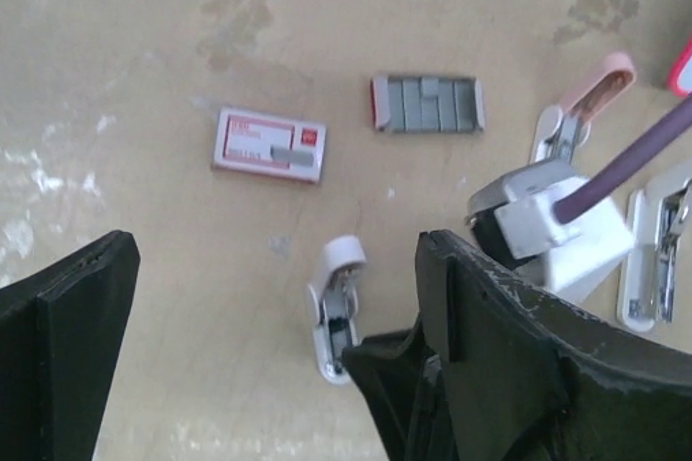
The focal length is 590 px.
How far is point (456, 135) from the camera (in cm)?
42.1
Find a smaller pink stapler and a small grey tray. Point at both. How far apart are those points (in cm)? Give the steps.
Smaller pink stapler: pixel (564, 119), depth ≈ 41.8 cm
Small grey tray: pixel (423, 104), depth ≈ 41.1 cm
Offset across the image ≈ 10.3 cm
Depth offset = 41.8 - 41.1 = 0.7 cm
Total distance = sqrt(offset across the image^2 + depth offset^2) = sqrt(10.3^2 + 0.7^2) = 10.3 cm
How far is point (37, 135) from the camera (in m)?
0.352
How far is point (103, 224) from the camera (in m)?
0.354
